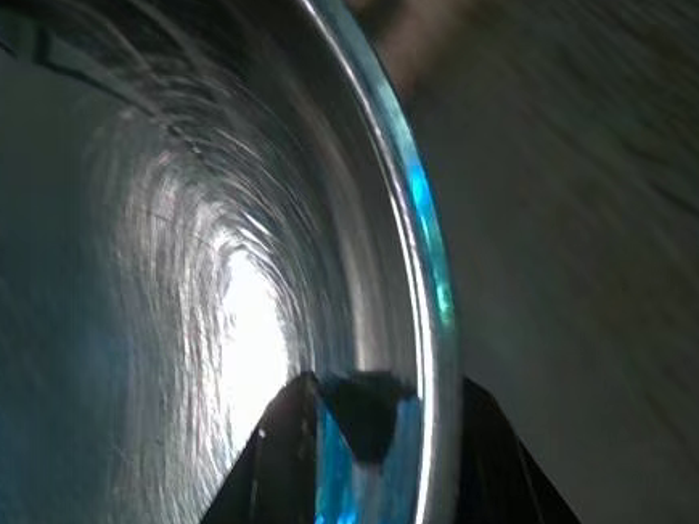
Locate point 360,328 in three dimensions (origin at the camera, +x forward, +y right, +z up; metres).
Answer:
(0.102, 0.002, -0.010)

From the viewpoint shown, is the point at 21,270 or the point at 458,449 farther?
the point at 21,270

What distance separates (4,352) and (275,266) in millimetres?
59

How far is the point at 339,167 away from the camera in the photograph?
0.097 meters

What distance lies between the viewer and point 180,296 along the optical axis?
12.0cm

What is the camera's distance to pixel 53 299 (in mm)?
125

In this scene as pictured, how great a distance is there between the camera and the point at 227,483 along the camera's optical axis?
0.256ft

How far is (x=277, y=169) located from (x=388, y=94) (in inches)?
1.36

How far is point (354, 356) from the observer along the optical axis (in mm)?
103

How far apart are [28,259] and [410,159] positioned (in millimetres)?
86

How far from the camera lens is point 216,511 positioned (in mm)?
75

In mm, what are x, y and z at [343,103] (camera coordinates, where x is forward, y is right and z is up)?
(86, -1, 20)

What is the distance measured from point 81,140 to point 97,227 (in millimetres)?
17

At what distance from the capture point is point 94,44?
12.1cm

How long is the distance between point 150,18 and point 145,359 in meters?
0.060

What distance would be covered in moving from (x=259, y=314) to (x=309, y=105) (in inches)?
1.48

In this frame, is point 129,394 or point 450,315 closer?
point 450,315

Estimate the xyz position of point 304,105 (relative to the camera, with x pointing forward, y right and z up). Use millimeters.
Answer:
(97, -7, 23)

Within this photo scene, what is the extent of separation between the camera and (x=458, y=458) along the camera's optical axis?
78mm

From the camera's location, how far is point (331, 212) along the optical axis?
0.103m

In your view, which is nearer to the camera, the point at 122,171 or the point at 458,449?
the point at 458,449
